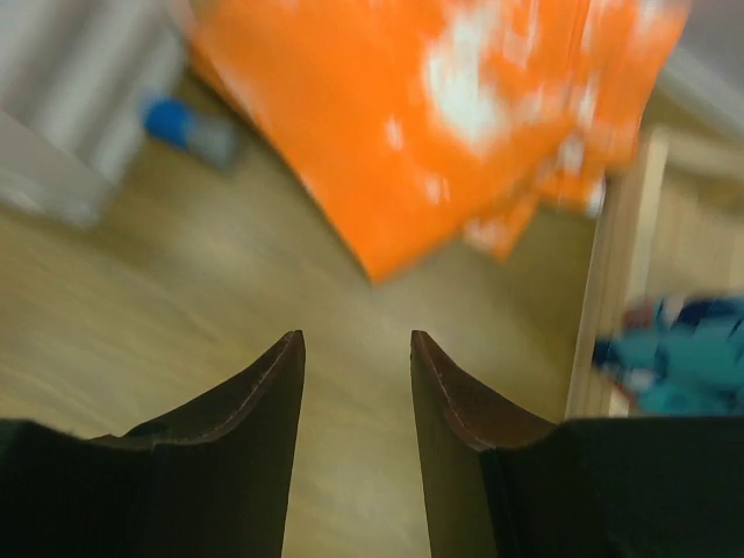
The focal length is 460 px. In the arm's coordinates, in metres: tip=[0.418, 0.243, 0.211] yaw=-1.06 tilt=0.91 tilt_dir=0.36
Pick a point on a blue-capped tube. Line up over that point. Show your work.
Blue-capped tube: pixel (186, 127)
Spot straight below the gripper: (318, 314)
Error right in the picture ≈ -0.090 m
Error up in the picture ≈ 0.130 m
Picture right, in the arm's axes = (cos(yaw), sin(yaw)) = (cos(-1.06), sin(-1.06)) = (0.489, -0.872)
Picture up, in the arm's axes = (-sin(yaw), cos(yaw)) = (0.872, 0.489)
Move = error right * picture right + error up * picture up = -0.090 * (0.489, -0.872) + 0.130 * (0.872, 0.489) = (0.069, 0.142) m
New position = tip + move = (0.418, 0.243) + (0.069, 0.142) = (0.487, 0.385) m
Length of the move = sqrt(0.069^2 + 0.142^2) = 0.158 m
Lined up to begin with (within 0.02 m)? 0.158 >= 0.02, so no
